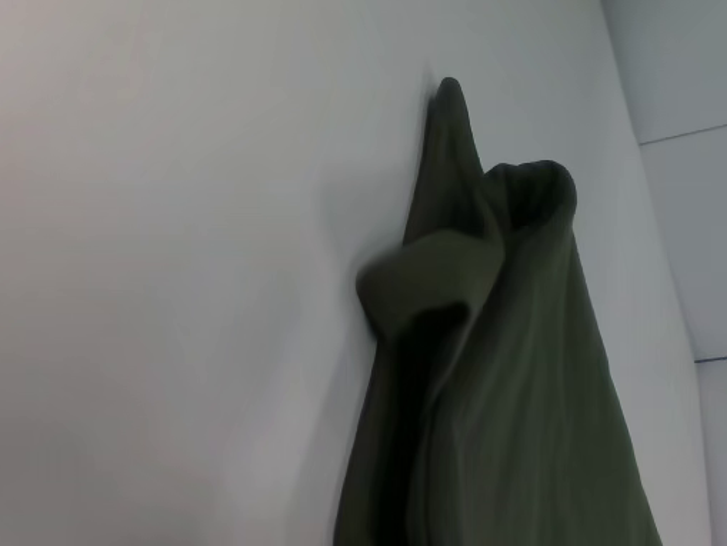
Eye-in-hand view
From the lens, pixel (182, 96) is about 18.7 cm away.
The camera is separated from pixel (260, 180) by 21.2 cm.
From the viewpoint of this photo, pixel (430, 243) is 27.2 cm away.
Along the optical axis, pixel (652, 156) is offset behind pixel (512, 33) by 49.6 cm.
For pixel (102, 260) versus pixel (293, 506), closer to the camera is pixel (102, 260).
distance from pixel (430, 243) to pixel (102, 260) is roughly 13.4 cm
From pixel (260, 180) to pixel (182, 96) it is 3.2 cm.
